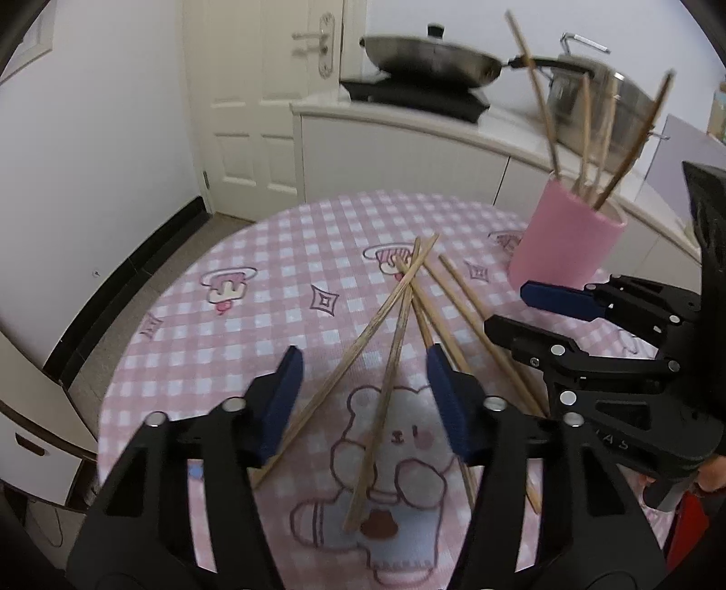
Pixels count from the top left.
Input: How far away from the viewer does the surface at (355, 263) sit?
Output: 24.8 cm
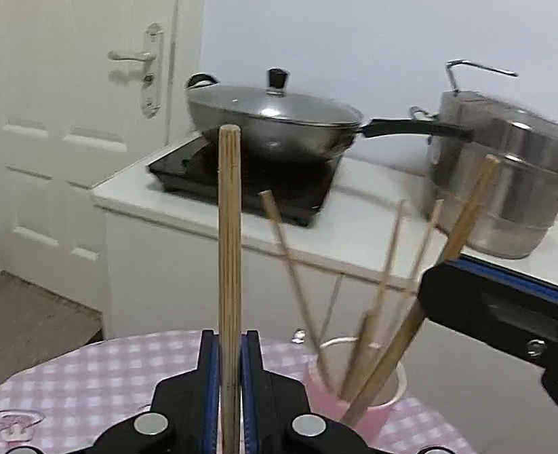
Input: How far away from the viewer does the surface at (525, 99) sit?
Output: 82.0 cm
